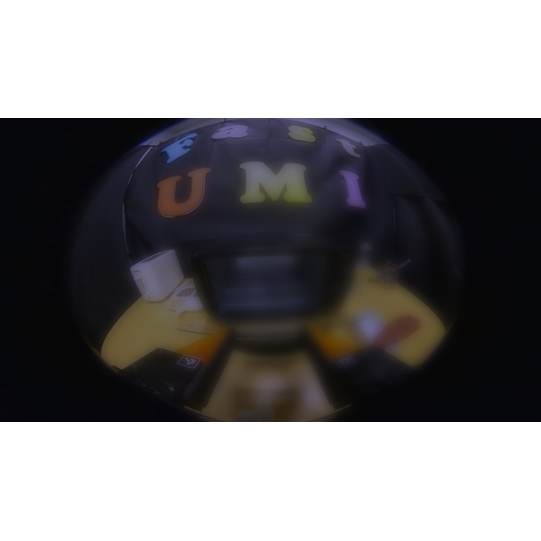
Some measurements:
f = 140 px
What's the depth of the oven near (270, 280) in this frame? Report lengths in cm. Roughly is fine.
38 centimetres

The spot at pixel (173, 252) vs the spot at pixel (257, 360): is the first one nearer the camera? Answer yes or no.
no

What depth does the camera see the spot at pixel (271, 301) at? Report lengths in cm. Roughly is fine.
30 centimetres

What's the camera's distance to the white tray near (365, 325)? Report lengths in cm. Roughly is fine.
23 centimetres

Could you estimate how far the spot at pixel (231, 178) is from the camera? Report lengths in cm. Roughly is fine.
44 centimetres

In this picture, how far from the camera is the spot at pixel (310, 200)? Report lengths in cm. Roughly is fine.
51 centimetres

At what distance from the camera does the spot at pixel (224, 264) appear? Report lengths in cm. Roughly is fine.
35 centimetres

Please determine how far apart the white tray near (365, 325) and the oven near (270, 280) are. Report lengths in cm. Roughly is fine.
29 centimetres

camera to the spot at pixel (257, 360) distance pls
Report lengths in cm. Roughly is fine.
19 centimetres

